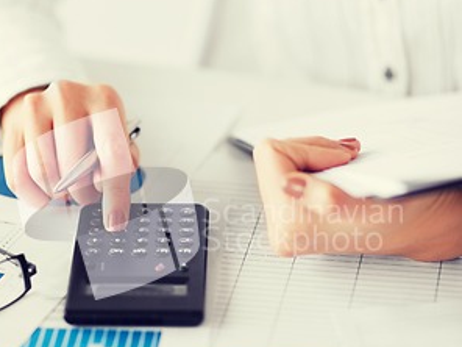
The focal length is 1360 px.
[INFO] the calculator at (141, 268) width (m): 0.109
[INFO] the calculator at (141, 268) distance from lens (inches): 39.3
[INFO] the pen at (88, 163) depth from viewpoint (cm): 108.8
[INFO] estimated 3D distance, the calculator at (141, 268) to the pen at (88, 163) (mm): 129
